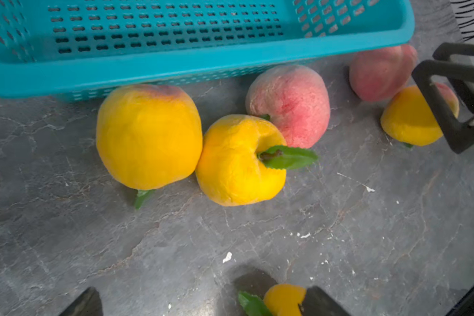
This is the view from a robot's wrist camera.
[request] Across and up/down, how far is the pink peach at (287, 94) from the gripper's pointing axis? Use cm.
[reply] 7.4 right, 3.9 up
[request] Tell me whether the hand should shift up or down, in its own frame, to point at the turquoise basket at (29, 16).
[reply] up
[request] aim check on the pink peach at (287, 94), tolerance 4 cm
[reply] no
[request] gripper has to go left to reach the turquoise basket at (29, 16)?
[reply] yes
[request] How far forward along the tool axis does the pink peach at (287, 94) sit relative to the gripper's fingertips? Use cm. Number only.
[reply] 14.8
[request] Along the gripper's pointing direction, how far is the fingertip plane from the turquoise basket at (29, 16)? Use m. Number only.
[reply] 0.162
